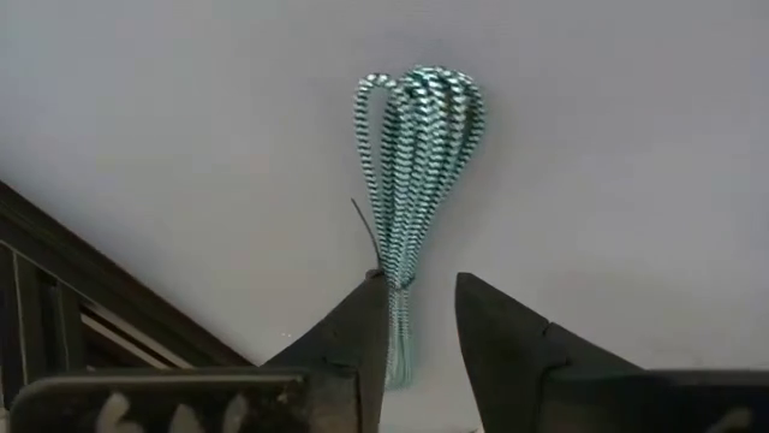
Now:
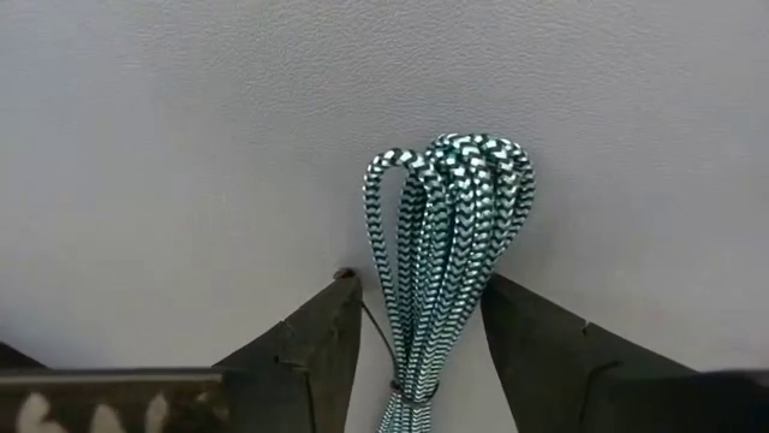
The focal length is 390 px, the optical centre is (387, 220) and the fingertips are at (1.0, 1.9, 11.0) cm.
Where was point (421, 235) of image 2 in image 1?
[397, 148]
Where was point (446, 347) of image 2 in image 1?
[416, 242]
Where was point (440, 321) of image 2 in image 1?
[410, 220]
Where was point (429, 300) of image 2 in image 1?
[401, 202]
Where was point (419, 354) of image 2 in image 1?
[397, 246]
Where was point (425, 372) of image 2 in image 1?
[403, 263]
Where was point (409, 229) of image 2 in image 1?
[389, 142]
